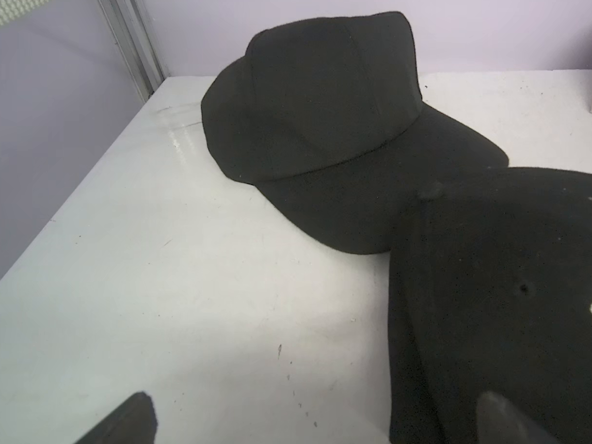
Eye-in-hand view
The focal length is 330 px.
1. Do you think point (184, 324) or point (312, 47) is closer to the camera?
Measured from the camera, the closer of point (184, 324) and point (312, 47) is point (184, 324).
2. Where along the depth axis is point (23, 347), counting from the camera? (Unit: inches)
In camera coordinates, point (23, 347) has a depth of 8.2 inches.
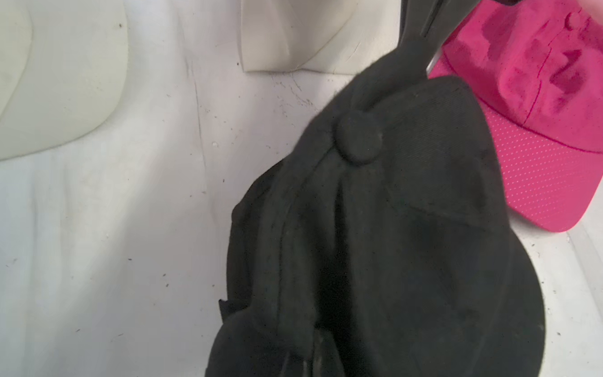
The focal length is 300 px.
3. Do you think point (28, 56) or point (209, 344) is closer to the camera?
Measured from the camera, the closer of point (28, 56) and point (209, 344) is point (209, 344).
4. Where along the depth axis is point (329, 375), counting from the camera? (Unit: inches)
In camera coordinates, point (329, 375) has a depth of 3.0 inches.
